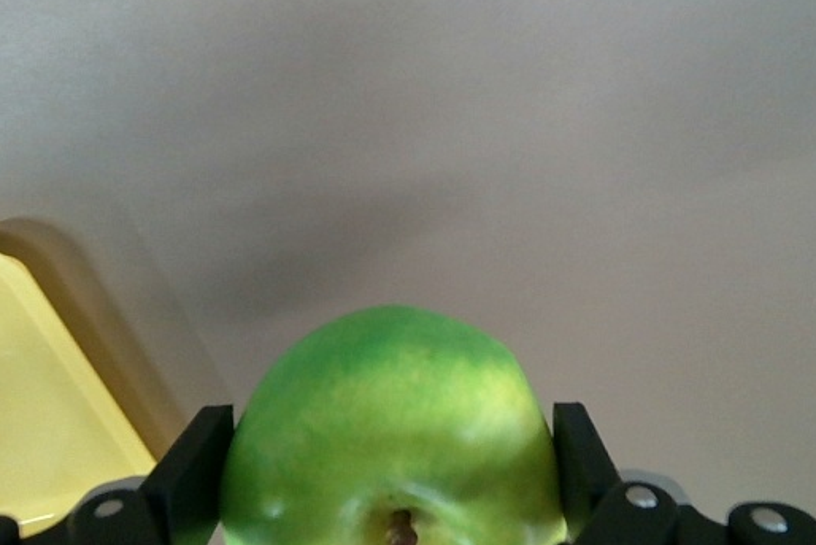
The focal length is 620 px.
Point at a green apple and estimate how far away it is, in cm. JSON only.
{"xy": [392, 448], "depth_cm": 12.7}
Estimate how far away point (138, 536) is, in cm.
9.9
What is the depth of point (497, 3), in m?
0.33
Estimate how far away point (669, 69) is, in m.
0.35
